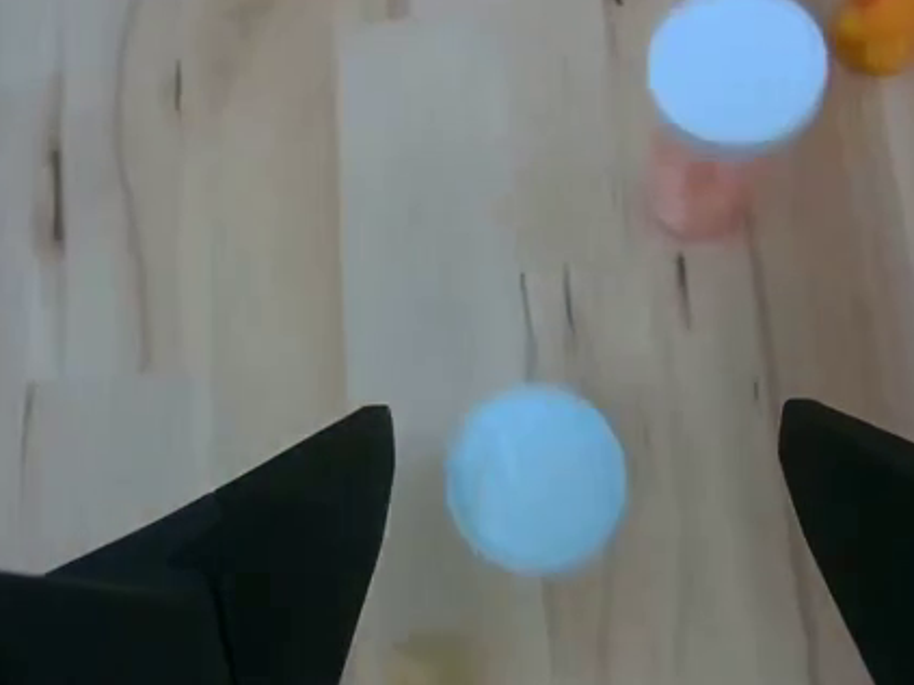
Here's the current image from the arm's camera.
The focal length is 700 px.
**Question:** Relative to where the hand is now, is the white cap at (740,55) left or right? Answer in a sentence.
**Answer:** For alignment with the white cap at (740,55), the direction of travel is right.

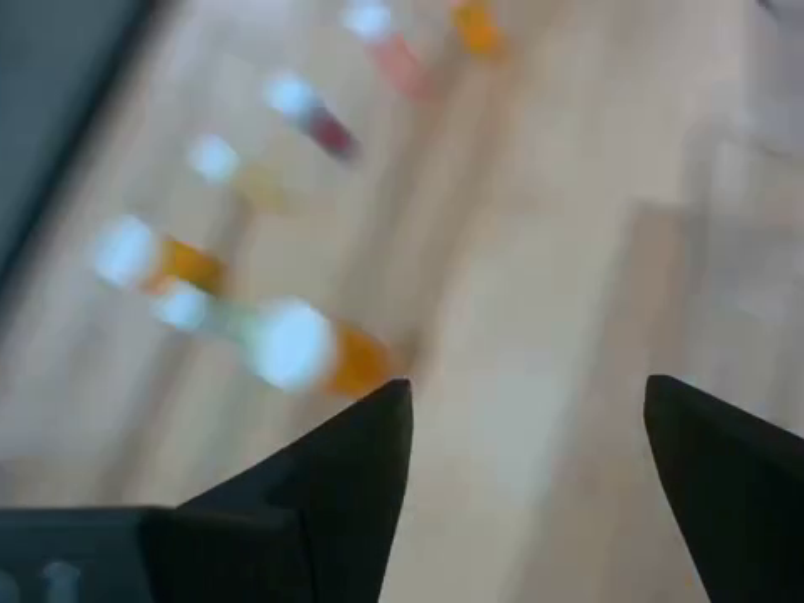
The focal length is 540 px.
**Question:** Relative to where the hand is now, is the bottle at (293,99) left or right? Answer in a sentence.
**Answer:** For alignment with the bottle at (293,99), the direction of travel is left.

